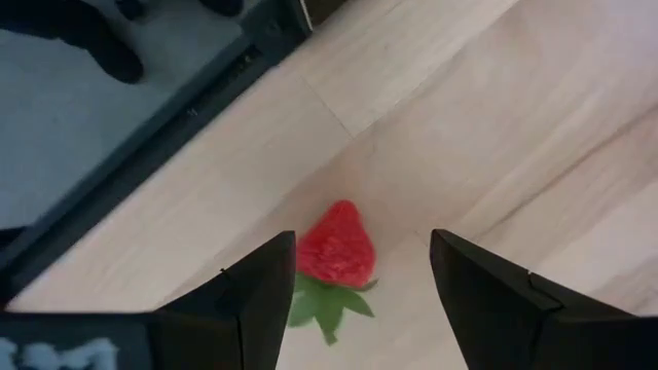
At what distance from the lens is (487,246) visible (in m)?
0.144

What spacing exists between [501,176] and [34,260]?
21.3 centimetres

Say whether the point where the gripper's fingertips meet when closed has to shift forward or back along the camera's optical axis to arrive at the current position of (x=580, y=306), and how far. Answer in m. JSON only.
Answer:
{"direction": "back", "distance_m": 0.051}

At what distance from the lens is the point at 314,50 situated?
139 mm

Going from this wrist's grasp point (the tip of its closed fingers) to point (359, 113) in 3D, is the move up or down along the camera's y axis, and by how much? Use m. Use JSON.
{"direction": "up", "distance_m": 0.050}

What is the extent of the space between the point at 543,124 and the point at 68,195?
21.2 centimetres

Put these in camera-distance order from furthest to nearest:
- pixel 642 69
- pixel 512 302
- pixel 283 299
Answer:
pixel 642 69, pixel 283 299, pixel 512 302

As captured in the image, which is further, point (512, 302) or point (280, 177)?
point (280, 177)

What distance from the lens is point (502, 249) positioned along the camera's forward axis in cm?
14.4

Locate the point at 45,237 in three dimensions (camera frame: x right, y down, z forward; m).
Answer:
(-0.130, 0.023, 0.151)

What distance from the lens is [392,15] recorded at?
0.137 m

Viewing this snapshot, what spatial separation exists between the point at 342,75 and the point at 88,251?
13.9 centimetres

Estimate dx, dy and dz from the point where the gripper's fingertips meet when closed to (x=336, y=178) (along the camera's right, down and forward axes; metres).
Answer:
(-0.008, -0.022, 0.034)

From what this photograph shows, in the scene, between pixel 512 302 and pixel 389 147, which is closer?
pixel 512 302

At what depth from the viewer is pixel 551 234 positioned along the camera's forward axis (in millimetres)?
143

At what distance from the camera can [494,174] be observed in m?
0.141

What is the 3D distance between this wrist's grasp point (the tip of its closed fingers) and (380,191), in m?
0.040

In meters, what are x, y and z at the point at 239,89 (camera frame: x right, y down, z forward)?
(-0.039, -0.041, 0.142)

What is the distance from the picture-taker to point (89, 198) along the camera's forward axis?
148 mm

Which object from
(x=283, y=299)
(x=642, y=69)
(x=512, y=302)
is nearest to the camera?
(x=512, y=302)

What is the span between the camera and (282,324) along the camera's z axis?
0.088m

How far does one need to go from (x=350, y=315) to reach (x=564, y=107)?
12.8 centimetres

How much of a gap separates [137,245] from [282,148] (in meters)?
0.079

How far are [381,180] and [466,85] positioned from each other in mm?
53

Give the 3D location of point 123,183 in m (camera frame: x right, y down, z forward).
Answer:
(-0.092, -0.002, 0.147)

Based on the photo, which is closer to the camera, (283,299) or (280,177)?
(283,299)

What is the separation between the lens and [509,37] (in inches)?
5.36
